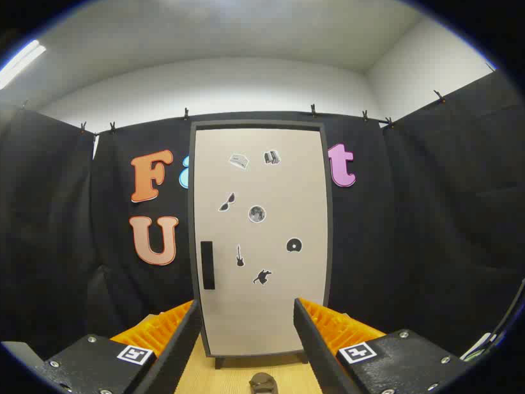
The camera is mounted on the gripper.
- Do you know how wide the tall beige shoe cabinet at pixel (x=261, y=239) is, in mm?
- Probably around 338 millimetres.
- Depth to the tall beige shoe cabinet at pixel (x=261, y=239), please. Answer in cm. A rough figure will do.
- Roughly 51 centimetres.
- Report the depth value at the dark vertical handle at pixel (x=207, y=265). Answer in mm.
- 500 millimetres, roughly.
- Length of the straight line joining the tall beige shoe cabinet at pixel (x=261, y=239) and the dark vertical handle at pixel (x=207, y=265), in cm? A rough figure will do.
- Approximately 15 centimetres.
